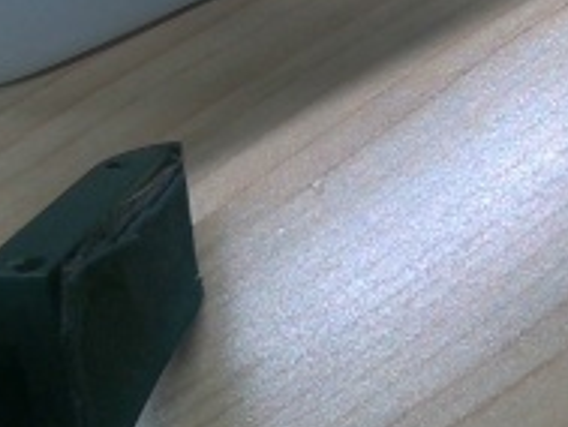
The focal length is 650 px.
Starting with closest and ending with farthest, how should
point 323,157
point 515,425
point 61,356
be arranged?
point 61,356, point 515,425, point 323,157

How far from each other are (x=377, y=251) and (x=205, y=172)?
0.03m

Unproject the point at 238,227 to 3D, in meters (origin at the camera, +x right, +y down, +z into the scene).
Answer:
(-0.007, 0.002, 0.111)

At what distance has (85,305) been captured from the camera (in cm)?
7.3

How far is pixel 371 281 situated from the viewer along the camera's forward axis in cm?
10.4

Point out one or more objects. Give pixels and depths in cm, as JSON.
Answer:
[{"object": "wooden table", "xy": [482, 293], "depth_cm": 10.1}]

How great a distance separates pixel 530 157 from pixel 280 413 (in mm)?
59

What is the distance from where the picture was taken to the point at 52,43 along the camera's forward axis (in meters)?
0.12

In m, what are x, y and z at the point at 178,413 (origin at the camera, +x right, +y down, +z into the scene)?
(-0.015, 0.029, 0.101)

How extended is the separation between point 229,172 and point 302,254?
0.02 metres

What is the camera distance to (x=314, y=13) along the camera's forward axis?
0.416 feet

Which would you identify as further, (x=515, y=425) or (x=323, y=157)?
(x=323, y=157)

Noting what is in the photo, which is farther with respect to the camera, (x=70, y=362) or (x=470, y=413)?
(x=470, y=413)

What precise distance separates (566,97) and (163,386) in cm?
8.4

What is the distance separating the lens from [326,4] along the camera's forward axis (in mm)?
127

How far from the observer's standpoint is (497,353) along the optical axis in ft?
0.32

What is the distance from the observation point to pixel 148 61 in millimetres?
127

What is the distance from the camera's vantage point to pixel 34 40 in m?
0.12
